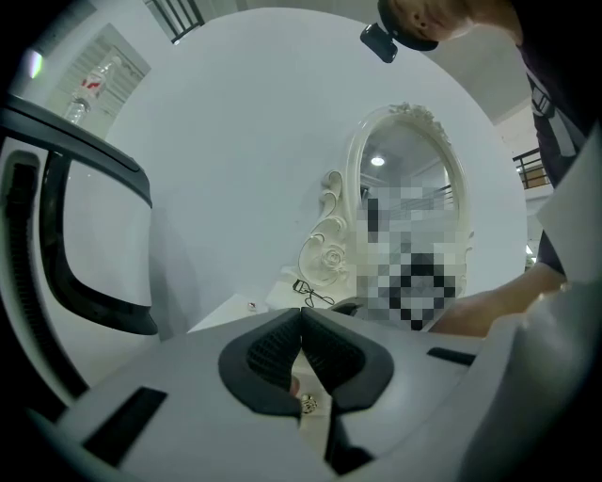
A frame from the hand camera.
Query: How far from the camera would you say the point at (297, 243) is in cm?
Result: 40.1 centimetres.
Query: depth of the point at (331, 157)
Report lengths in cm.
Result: 38.8 centimetres.
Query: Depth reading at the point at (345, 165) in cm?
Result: 35.8 centimetres.
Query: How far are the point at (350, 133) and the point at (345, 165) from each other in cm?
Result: 13.3 centimetres.
